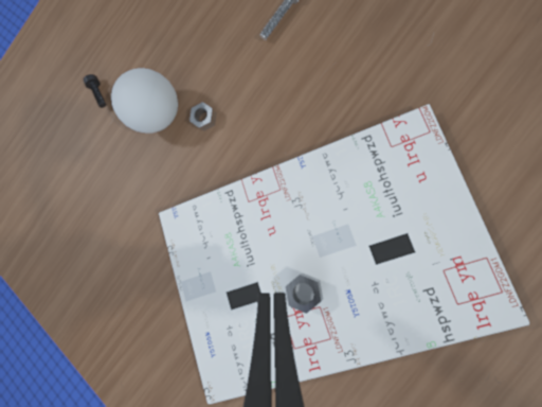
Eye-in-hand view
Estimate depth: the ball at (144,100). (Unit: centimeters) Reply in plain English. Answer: 20.9 cm, roughly.
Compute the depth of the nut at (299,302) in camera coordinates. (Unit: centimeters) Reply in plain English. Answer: It's roughly 19.0 cm from the lens.
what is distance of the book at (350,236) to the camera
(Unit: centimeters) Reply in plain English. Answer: The book at (350,236) sits about 19.4 cm away.
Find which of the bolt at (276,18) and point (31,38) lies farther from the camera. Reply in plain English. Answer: Point (31,38) is further away.
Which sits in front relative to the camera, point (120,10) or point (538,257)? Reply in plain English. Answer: Going with point (538,257).
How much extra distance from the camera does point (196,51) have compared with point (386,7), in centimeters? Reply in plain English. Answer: by 3.5 cm
